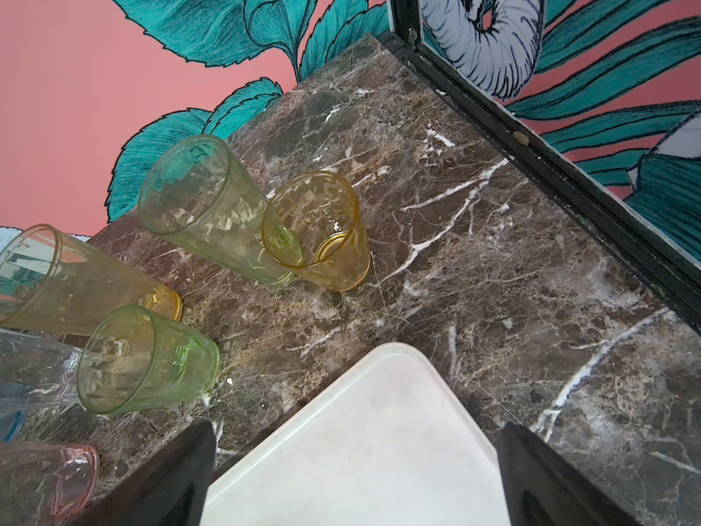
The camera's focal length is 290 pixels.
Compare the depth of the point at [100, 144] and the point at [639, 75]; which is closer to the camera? The point at [639, 75]
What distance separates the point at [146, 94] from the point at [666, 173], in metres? ~0.567 meters
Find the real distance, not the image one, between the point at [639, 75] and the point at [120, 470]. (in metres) ~0.586 meters
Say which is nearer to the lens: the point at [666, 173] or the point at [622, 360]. The point at [622, 360]
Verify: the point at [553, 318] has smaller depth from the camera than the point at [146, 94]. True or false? True
